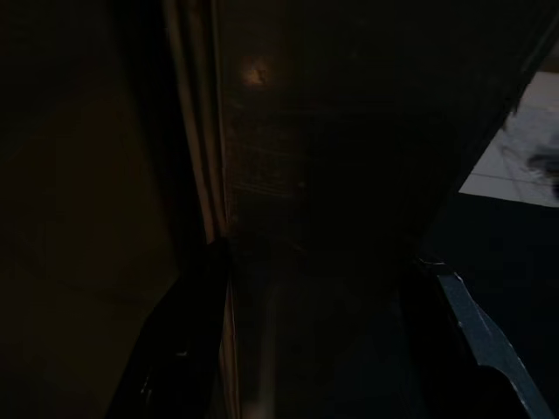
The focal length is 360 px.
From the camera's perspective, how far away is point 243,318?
115 millimetres

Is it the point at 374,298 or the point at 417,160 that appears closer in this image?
the point at 417,160

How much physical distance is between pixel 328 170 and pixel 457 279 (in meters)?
0.04

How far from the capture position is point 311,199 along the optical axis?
0.08 metres

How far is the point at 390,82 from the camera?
6.2 cm

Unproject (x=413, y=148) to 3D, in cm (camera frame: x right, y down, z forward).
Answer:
(2.5, -1.1, 6.9)

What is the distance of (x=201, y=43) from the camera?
0.06 m

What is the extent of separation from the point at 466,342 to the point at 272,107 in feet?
0.19

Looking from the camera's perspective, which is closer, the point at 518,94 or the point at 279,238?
the point at 518,94

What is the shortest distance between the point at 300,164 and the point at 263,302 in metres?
0.05

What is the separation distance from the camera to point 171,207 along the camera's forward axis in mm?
98

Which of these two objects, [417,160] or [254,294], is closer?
[417,160]

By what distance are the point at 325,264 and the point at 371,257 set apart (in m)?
0.01

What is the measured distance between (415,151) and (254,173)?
0.03m

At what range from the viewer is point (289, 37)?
6.0cm

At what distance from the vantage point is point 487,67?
6.0cm

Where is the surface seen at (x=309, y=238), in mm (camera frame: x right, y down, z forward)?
(7, 7, 87)

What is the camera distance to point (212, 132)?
72 millimetres

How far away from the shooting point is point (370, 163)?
71 mm

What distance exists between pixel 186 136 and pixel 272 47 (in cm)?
3.1

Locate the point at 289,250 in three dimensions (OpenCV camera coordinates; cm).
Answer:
(0.2, 1.1, 9.1)
